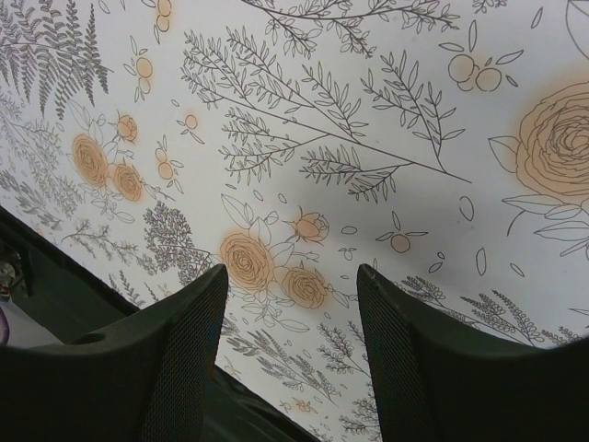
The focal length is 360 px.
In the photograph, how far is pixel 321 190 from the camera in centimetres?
17.9

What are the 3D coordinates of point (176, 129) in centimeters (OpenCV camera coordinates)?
(-7.0, -5.6, 21.2)

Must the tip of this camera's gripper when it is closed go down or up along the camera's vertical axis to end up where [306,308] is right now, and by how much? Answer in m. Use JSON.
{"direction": "down", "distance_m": 0.029}

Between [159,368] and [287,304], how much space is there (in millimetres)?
146

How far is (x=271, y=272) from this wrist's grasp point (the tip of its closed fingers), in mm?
68

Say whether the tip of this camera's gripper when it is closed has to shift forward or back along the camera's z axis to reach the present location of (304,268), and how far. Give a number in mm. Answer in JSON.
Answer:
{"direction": "forward", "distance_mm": 53}

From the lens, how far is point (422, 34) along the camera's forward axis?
0.13 m

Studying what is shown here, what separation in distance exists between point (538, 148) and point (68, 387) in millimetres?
152

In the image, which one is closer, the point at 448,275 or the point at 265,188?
the point at 448,275

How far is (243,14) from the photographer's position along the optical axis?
0.17 m

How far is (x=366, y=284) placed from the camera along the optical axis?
5.09 inches

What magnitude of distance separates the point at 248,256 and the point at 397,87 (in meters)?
0.13

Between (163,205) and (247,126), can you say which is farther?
(163,205)

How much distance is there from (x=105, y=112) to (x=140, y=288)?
0.455 feet

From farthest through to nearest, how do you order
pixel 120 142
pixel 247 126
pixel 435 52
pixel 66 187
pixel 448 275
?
pixel 66 187 → pixel 120 142 → pixel 247 126 → pixel 448 275 → pixel 435 52

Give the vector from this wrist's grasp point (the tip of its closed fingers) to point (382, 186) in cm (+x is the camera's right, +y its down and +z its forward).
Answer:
(4.1, -3.7, 1.4)

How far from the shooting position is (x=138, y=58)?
20.7 centimetres

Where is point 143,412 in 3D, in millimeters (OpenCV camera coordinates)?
(-29, 36, 68)

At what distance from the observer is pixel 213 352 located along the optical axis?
121 millimetres

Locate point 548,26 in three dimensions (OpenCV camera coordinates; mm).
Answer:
(82, -64, 116)

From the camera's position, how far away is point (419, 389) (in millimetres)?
75

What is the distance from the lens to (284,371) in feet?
0.80

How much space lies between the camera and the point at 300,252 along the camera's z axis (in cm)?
20.0

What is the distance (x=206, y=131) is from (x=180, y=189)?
0.152 feet

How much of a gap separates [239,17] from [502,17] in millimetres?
110

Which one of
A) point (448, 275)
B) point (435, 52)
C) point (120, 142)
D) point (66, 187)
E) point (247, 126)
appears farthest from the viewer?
point (66, 187)

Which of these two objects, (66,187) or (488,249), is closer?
(488,249)
